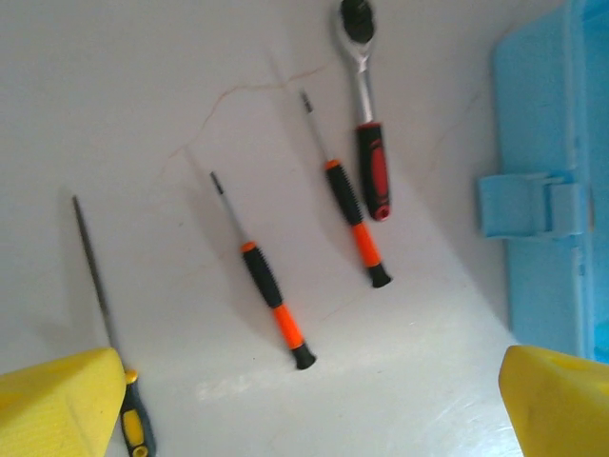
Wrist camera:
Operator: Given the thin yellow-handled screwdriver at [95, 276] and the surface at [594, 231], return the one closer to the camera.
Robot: The thin yellow-handled screwdriver at [95, 276]
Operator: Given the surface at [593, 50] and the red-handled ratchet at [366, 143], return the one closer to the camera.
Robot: The red-handled ratchet at [366, 143]
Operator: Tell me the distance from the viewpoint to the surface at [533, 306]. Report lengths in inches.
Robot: 10.9 inches
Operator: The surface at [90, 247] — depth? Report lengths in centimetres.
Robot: 22.2 centimetres
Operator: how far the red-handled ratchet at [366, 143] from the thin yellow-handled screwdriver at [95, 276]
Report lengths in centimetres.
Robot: 18.9 centimetres
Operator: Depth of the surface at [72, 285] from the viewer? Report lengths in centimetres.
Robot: 22.2 centimetres
